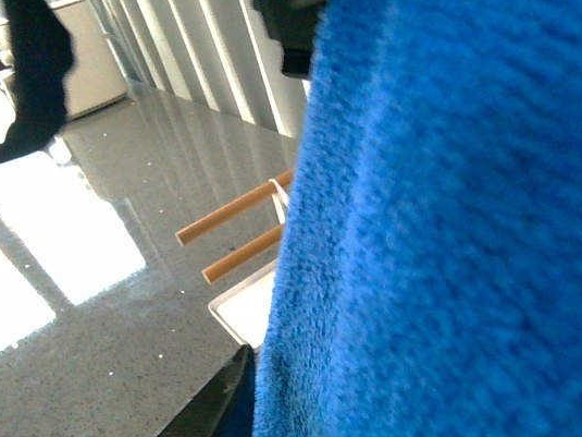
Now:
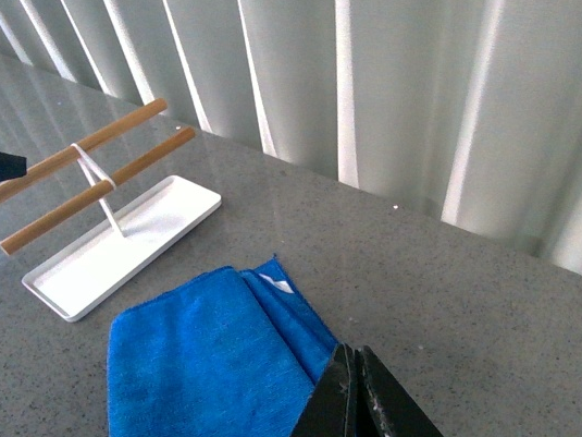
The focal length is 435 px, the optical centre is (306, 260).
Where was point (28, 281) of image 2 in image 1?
[213, 307]
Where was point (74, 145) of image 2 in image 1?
[272, 181]
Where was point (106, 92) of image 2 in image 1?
[278, 132]
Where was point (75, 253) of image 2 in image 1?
[254, 283]
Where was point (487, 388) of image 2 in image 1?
out of view
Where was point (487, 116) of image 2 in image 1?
out of view
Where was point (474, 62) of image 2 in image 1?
out of view
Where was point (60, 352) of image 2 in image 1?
hidden
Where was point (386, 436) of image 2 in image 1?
on the gripper
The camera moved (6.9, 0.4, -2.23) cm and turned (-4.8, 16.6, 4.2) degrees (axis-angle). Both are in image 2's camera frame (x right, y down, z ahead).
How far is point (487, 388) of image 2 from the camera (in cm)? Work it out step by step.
In image 1: out of view, so can't triangulate
Depth ≈ 38.9 cm
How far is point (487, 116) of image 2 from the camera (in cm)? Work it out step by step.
In image 1: out of view, so can't triangulate
Depth ≈ 42.4 cm
